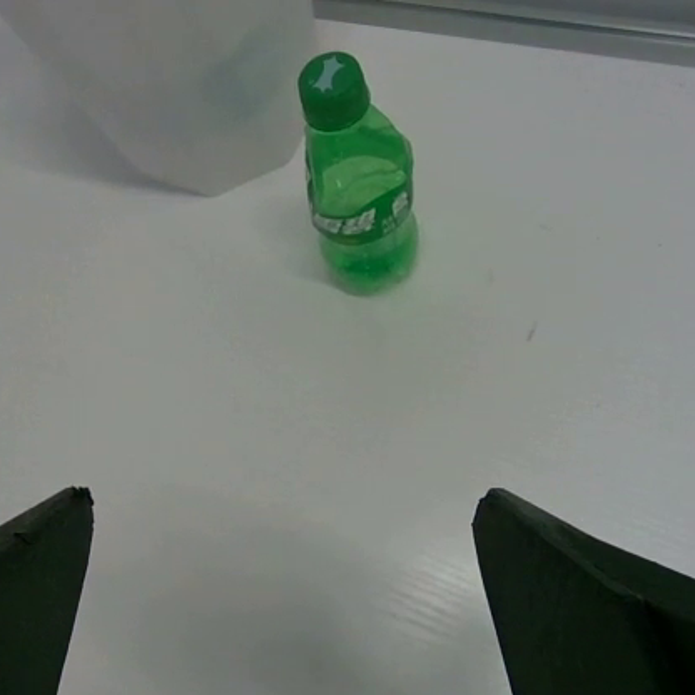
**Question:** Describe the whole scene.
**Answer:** A small translucent green bottle with a label and a green cap stands on a white surface. Part of a whitish container is visible at the upper left, and a grey strip runs along the top edge. Two dark gripper fingers reach in from the bottom corners.

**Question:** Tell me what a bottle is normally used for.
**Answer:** It is normally used for holding and pouring drinks or other liquids.

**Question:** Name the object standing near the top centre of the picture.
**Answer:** It is a small green plastic bottle with a green cap.

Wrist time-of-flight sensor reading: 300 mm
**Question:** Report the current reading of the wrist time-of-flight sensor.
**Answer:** 300 mm

**Question:** With 20cm more along my pointing direction, would I still be short of the bin near [166, 84]? Answer yes or no.
**Answer:** yes

**Question:** By how much, and which way, is the bin near [166, 84] off to the side of the gripper?
**Answer:** left: 6.8cm

**Question:** How far forward along the approach axis does the green bottle near [356, 177] sit relative to the gripper's fingertips?
**Answer:** 22.1cm

